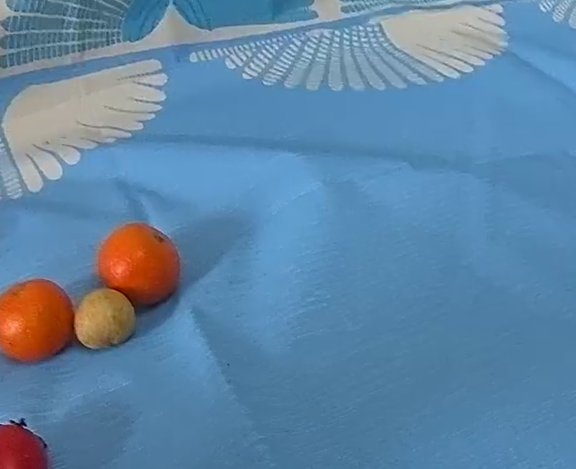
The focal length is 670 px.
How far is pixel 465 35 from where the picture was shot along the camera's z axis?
0.52 metres

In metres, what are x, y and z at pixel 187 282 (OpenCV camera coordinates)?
(-0.045, 0.021, 0.300)

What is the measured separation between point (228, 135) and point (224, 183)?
0.199 ft

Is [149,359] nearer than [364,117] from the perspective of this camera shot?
Yes

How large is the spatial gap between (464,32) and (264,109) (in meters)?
0.20

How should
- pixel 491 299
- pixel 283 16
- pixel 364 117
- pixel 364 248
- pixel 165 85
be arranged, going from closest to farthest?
pixel 491 299 < pixel 364 248 < pixel 364 117 < pixel 165 85 < pixel 283 16

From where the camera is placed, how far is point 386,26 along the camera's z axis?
21.47 inches

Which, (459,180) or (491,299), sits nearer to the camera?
(491,299)

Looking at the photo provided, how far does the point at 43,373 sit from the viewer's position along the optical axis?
26.4 cm

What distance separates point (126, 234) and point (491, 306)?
0.526 feet

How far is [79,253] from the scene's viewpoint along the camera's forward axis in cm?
32.4

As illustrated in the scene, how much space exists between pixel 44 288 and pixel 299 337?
11.0cm

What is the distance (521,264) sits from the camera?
29.1 cm

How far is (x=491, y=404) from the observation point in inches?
8.94

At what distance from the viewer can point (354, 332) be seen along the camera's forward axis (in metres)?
0.26

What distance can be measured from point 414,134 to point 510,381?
19.8cm

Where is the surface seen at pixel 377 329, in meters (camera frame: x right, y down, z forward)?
(0.036, 0.037, 0.264)

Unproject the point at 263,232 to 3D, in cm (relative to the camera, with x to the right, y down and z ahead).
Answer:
(-1.2, -0.1, 32.3)

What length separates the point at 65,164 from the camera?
40.0 cm

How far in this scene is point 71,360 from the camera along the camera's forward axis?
268mm

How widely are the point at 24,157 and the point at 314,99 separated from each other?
194mm

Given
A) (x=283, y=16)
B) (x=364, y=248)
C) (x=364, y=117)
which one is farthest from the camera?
(x=283, y=16)
